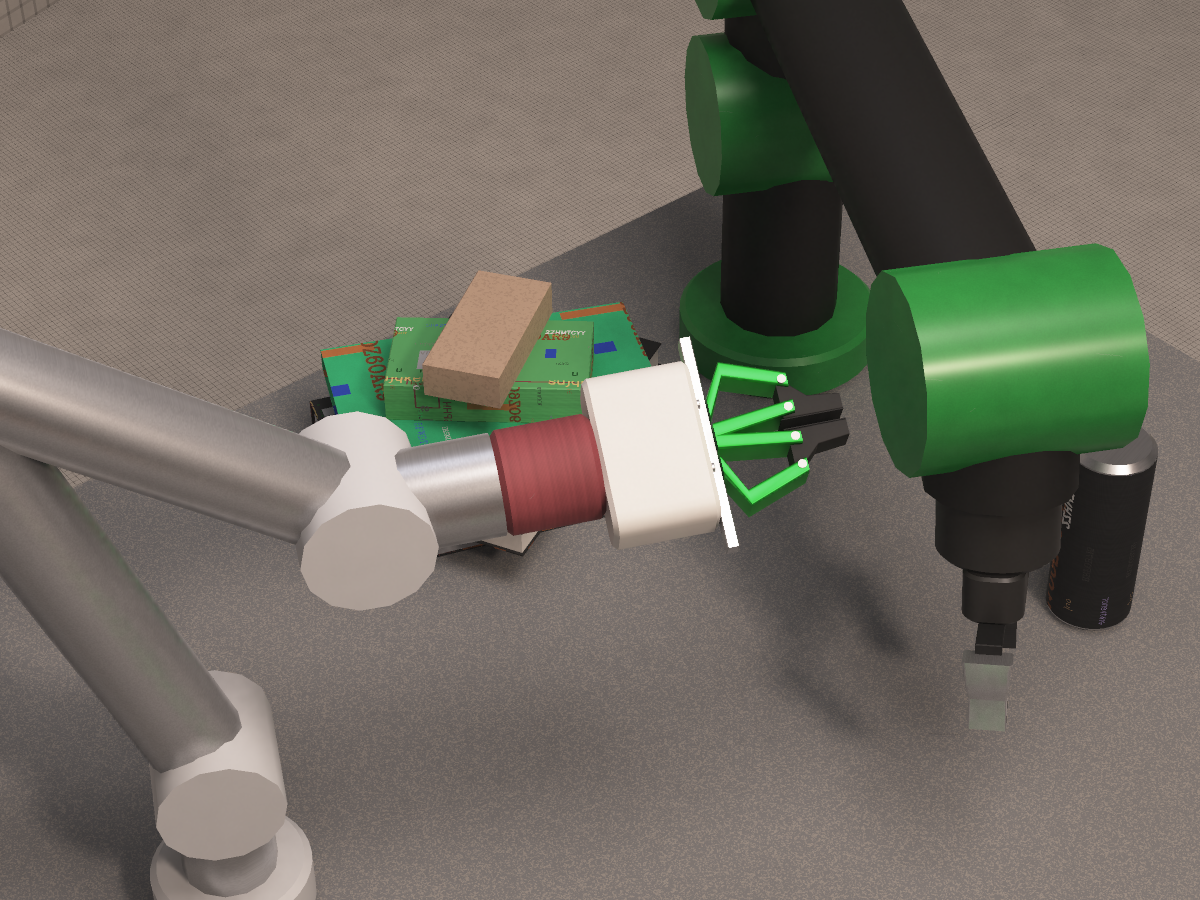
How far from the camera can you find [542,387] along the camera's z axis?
60.59 inches

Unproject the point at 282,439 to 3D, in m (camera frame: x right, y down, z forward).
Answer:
(-0.152, -0.005, 1.151)

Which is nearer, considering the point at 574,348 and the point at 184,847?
the point at 184,847

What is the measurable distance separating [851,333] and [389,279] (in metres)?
1.74

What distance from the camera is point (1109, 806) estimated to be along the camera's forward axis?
1.39 meters

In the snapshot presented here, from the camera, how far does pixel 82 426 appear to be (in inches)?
42.87

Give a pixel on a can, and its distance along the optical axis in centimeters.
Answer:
(1103, 536), 144.6 centimeters

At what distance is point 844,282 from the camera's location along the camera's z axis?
1731 millimetres

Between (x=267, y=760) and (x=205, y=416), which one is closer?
(x=205, y=416)

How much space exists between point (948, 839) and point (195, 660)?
1.461 ft

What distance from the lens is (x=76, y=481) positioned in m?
3.02

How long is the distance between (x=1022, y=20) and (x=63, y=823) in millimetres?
2844

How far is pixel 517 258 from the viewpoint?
3.39 meters

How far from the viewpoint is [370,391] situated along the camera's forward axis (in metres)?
1.58

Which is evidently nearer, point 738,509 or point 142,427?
point 142,427

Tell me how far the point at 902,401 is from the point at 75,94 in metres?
2.75

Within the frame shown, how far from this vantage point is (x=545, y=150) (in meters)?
3.61

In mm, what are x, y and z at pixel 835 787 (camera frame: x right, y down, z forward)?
(137, 197, 1402)
